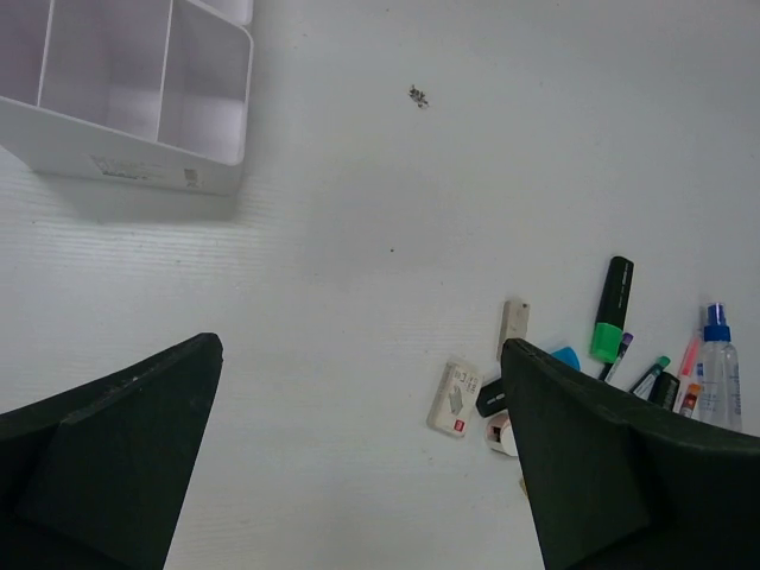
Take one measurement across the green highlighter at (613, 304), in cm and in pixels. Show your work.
Physical size ≈ 10.6 cm
Endpoints: (603, 362), (622, 256)
Size in pixels = sqrt((622 - 603)^2 + (362 - 256)^2) = 108 px
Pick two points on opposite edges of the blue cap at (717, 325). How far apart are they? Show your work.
Physical size ≈ 3.9 cm
Endpoints: (717, 303), (717, 341)
Size in pixels = 341 - 303 = 38 px
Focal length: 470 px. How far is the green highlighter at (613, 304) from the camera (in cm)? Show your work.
Distance = focal length * physical size / size in pixels = 470 * 10.6 / 108 = 46.1 cm
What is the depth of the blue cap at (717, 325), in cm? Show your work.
Distance = focal length * physical size / size in pixels = 470 * 3.9 / 38 = 48.2 cm
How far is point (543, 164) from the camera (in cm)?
44.9
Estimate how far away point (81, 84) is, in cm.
28.8
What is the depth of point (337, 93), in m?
0.39
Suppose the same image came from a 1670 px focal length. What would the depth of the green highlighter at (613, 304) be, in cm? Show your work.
Distance = focal length * physical size / size in pixels = 1670 * 10.6 / 108 = 163.9 cm
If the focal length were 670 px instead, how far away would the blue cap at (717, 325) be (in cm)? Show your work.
Distance = focal length * physical size / size in pixels = 670 * 3.9 / 38 = 68.8 cm
